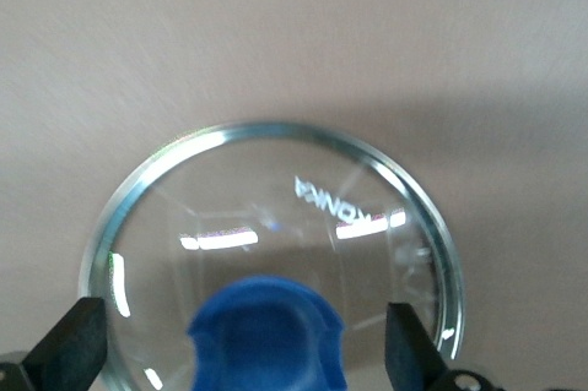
Input: Is the target, the lid at (x=298, y=202), left or right of where the fingers are?
Output: right
Input: Fingertips to the blue knob at (x=265, y=335), what's the distance, in m?
Output: 0.007
Input: How far vertically does the lid at (x=298, y=202) sit from the gripper's forward line, in the gripper's own frame, in m? Count up as positive.
Output: +0.033
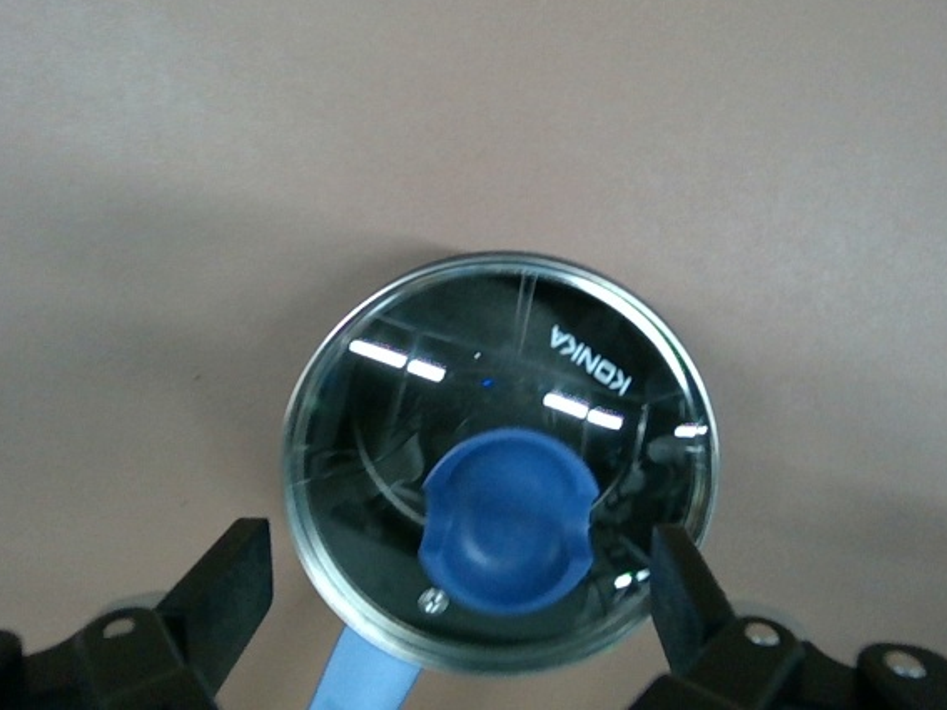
Input: Is the target, the lid at (x=521, y=346), left or right of where the fingers are?
Output: right
Input: How far vertically does the lid at (x=521, y=346) sit from the gripper's forward line, in the gripper's own frame, in m? Use signs: + is up.
Output: +0.041
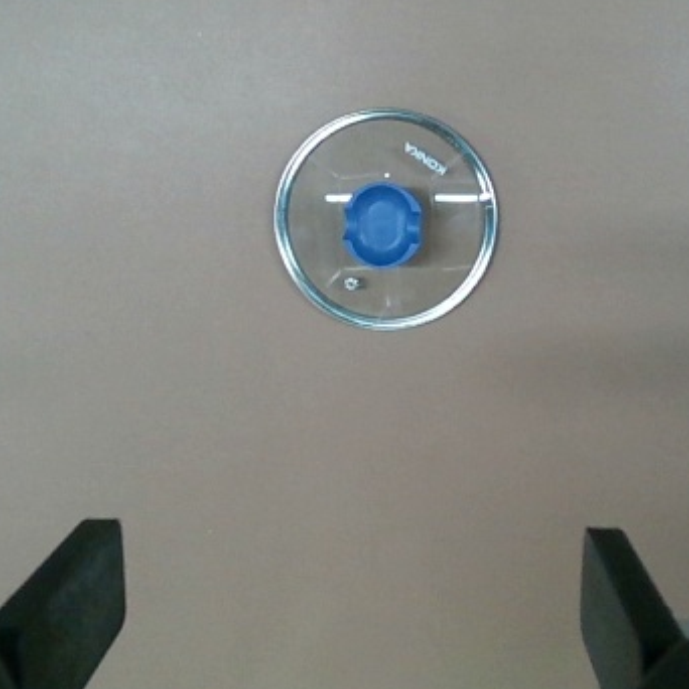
Input: How far vertically does the blue knob at (x=381, y=216) sit from the gripper's forward line, in the gripper's own frame, in m? Use signs: + is up.
Output: +0.070
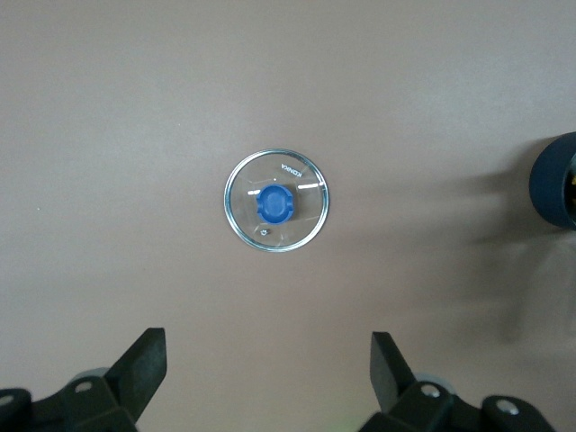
Input: How far vertically does the blue knob at (x=274, y=200) sit from the gripper's forward line, in the gripper's own frame, in m? Count up as positive.
Output: +0.060
